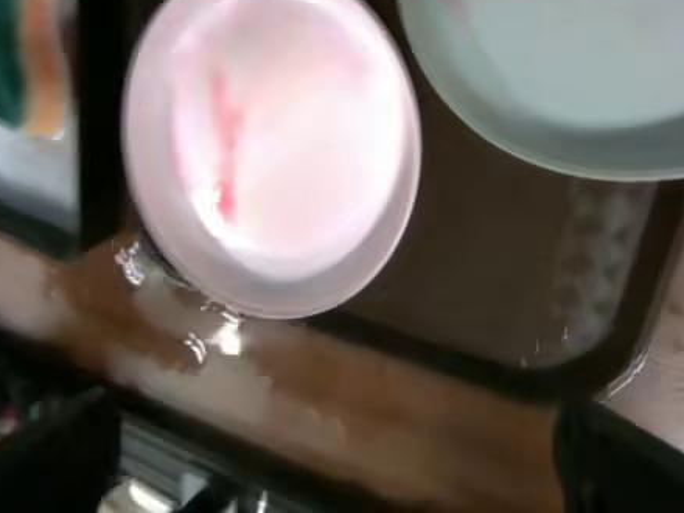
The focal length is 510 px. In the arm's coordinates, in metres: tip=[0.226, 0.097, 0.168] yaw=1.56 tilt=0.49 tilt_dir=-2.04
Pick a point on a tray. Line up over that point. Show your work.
Tray: at (512, 300)
Going straight down, the gripper lands at: (489, 234)
Offset right in the image ≈ 0.013 m
Offset up in the image ≈ -0.033 m
Image right, in the arm's axes = (cos(yaw), sin(yaw)) = (cos(1.56), sin(1.56)) = (0.011, 1.000)
Image up, in the arm's axes = (-sin(yaw), cos(yaw)) = (-1.000, 0.011)
Move = offset right * image right + offset up * image up = 0.013 * (0.011, 1.000) + (-0.033) * (-1.000, 0.011) = (0.033, 0.013) m
Goal = tip + move = (0.226, 0.097) + (0.033, 0.013) = (0.259, 0.110) m
Distance to move = sqrt(0.033^2 + 0.013^2) = 0.035 m
Lined up before the move (within 0.02 m)? 0.035 >= 0.02, so no
